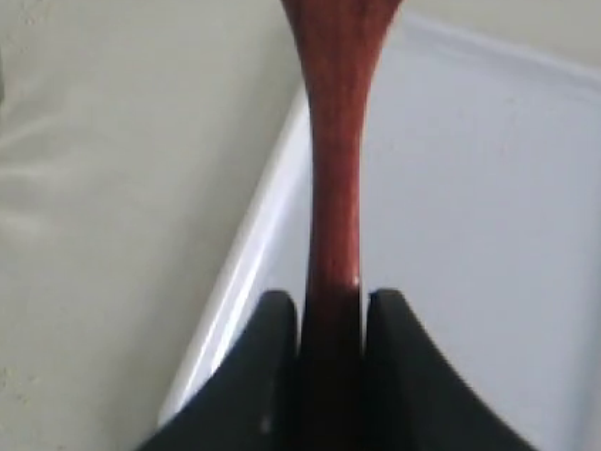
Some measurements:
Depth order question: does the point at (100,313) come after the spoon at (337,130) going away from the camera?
Yes
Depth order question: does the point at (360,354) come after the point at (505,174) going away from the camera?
No
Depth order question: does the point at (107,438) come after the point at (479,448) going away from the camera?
Yes
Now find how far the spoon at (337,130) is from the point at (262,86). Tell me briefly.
Somewhere around 0.269 m.
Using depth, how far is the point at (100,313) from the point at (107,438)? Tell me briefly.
0.054 m or so.
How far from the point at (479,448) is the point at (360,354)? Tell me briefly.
Just about 0.032 m.
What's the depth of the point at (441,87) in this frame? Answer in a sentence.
I'd say 0.365 m.
